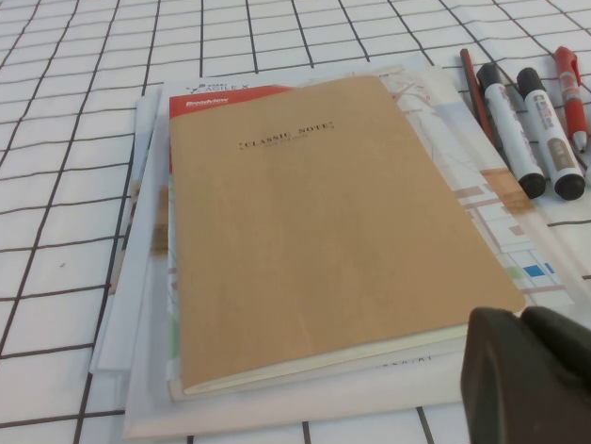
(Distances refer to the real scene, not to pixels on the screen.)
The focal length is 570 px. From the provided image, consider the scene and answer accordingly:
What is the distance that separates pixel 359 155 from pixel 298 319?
11.8cm

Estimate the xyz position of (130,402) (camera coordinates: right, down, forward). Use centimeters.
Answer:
(-6.9, 7.6, 24.0)

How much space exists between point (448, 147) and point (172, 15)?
0.390 meters

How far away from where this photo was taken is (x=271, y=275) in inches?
10.07

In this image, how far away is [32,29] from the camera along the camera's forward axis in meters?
0.617

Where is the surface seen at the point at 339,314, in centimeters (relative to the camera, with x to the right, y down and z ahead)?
(1.8, 3.8, 23.5)

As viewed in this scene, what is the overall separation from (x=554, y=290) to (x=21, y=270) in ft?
0.914

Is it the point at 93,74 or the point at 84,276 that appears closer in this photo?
the point at 84,276

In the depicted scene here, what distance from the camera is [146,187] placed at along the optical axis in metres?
0.355

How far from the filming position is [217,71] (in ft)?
1.645

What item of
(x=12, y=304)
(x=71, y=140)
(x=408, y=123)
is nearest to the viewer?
(x=12, y=304)

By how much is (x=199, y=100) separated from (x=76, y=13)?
330 millimetres

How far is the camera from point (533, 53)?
18.70 inches

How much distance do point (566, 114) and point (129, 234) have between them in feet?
0.971

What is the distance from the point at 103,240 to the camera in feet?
1.106

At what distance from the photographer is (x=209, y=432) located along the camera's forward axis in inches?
9.15

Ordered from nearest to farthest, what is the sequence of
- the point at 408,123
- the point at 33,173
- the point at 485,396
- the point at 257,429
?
the point at 485,396, the point at 257,429, the point at 408,123, the point at 33,173

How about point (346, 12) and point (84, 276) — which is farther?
point (346, 12)

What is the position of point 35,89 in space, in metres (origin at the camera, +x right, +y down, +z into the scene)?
(-0.228, -0.116, 0.504)

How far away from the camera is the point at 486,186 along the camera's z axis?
0.309 meters

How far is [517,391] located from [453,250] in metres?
0.185

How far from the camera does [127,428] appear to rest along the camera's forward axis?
0.232m

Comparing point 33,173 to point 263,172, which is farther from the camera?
point 33,173
